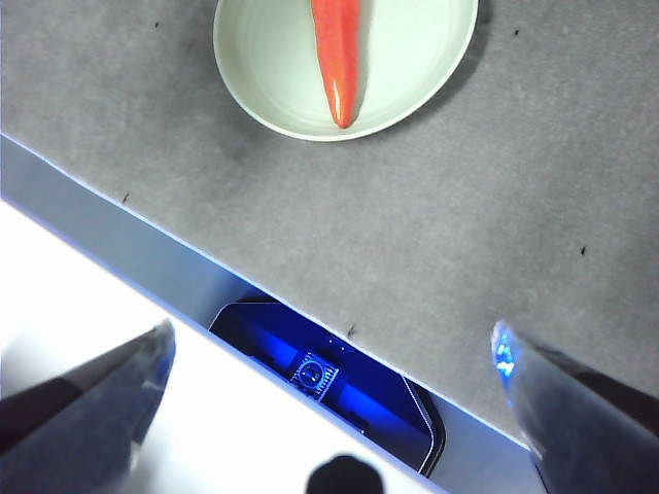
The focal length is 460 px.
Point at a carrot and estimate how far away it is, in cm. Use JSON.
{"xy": [335, 15], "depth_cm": 34.7}
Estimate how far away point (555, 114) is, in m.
0.32
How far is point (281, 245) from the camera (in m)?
0.35
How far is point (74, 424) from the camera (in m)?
0.09
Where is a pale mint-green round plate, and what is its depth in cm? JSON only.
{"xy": [413, 40], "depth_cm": 35.2}
